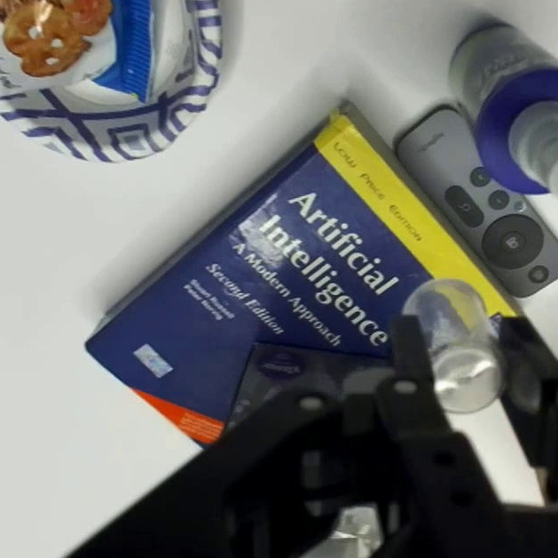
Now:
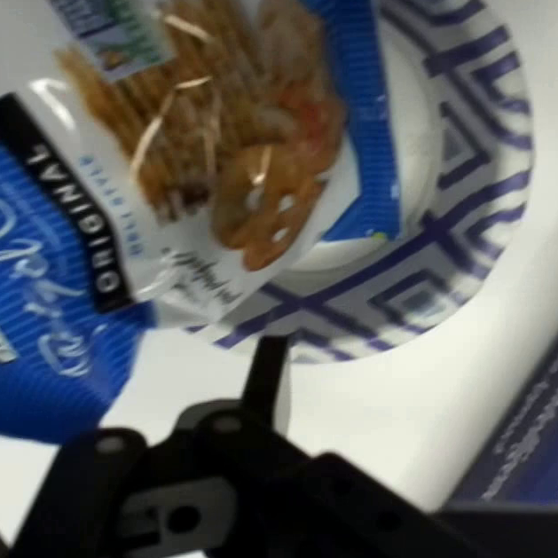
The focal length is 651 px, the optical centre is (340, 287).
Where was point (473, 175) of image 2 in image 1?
[187, 78]
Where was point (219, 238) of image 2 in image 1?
[6, 44]
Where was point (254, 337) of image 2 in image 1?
[26, 120]
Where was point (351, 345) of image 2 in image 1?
[84, 149]
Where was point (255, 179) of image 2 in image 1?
[38, 21]
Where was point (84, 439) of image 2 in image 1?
on the gripper
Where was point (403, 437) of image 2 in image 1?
[119, 235]
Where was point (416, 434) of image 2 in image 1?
[129, 236]
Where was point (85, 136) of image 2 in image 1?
out of view
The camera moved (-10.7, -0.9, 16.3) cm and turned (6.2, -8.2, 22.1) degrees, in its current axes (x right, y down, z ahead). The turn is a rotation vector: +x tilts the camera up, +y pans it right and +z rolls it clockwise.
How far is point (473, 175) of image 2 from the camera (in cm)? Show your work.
Match in image 1: (187, 78)
Lens distortion: small
Without the rotation = (187, 78) rotated by (-6.2, 8.2, -22.1) degrees = (233, 208)
Parallax in x = 233 − 473 = -240 px
Pixels from centre = 233 − 340 = -107 px
Depth = (focal length × move right − pixels from centre × move ahead) ÷ parallax = (651 × (-10.7) − (-107) × 16.3) ÷ (-240) = (-6965.7 − (-1744.1)) ÷ (-240) = -5221.6 ÷ (-240) = 21.8 cm
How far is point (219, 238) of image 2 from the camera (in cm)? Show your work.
Match in image 1: (6, 44)
Lens distortion: small
Without the rotation = (6, 44) rotated by (-6.2, 8.2, -22.1) degrees = (74, 245)
Parallax in x = 74 − 219 = -145 px
Pixels from centre = 74 − 340 = -266 px
Depth = (focal length × move right − pixels from centre × move ahead) ÷ parallax = (651 × (-10.7) − (-266) × 16.3) ÷ (-145) = (-6965.7 − (-4335.8)) ÷ (-145) = -2629.9 ÷ (-145) = 18.1 cm
